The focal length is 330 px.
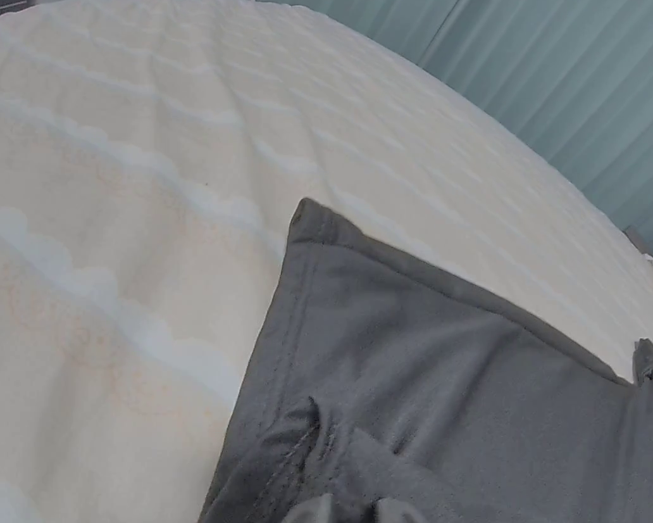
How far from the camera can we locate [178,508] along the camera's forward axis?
7.6cm

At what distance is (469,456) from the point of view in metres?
0.121

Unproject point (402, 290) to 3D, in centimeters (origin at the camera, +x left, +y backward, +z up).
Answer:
(-4.0, -17.1, -1.5)

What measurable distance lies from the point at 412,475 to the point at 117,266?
0.143 metres

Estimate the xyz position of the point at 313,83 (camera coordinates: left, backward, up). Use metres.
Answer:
(0.017, -0.381, 0.212)

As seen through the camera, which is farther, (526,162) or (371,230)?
(526,162)

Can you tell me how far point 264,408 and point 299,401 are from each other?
13mm

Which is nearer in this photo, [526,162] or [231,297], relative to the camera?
[231,297]

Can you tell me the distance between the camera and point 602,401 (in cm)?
19.1

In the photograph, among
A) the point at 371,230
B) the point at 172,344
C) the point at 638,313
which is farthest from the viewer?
the point at 638,313

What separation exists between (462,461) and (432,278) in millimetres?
102

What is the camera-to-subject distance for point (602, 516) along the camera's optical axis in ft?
0.384

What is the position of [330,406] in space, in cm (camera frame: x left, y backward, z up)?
(-0.1, -10.8, -5.1)

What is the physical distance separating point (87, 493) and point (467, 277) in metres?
0.238

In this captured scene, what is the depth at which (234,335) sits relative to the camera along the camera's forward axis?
0.410 ft

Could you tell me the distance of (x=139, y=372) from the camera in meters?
0.100

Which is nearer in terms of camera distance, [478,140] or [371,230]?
[371,230]

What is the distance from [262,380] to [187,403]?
0.091 feet

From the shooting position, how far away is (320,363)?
0.406 feet

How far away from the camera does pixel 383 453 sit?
102mm

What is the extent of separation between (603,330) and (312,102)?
0.404 metres

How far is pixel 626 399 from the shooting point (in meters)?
0.208

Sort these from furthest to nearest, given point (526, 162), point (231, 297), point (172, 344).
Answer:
point (526, 162) > point (231, 297) > point (172, 344)
